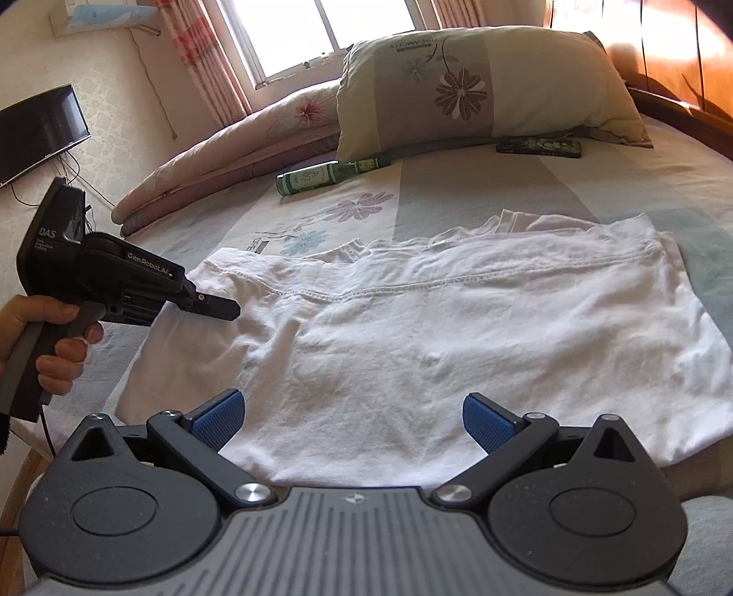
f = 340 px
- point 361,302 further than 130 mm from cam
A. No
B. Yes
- B.
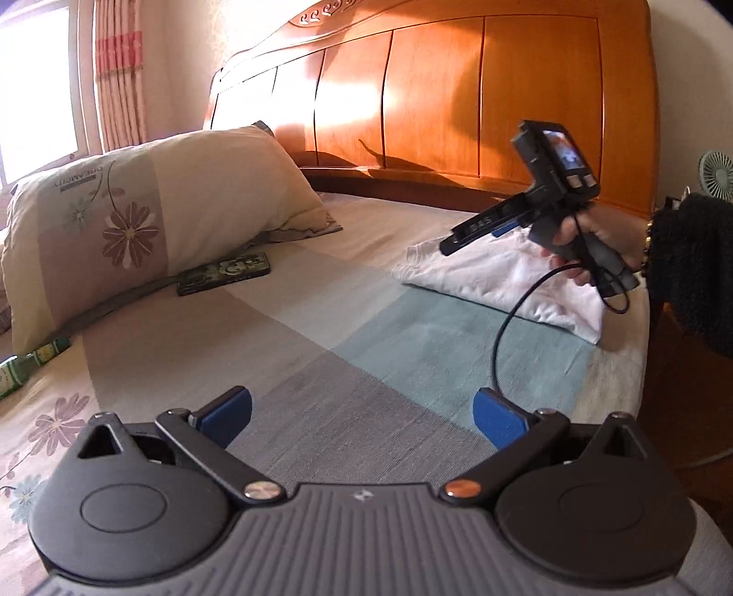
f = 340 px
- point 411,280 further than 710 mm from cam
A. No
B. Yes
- A.
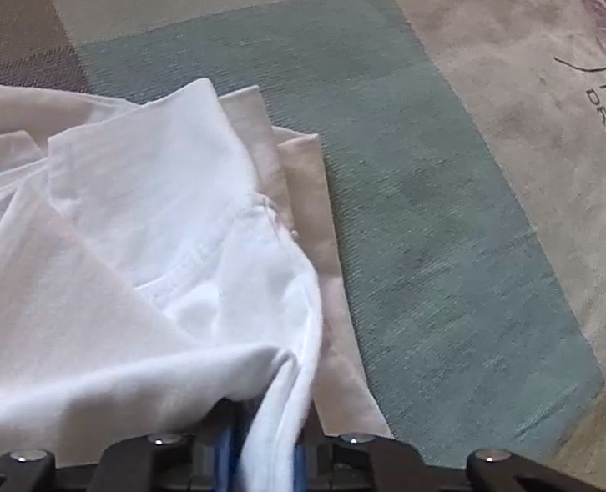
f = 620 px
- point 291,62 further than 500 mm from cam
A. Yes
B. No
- B.
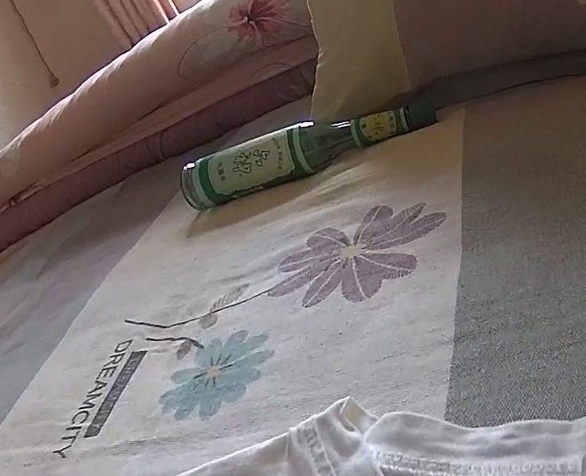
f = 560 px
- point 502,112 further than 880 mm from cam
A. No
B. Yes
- A.
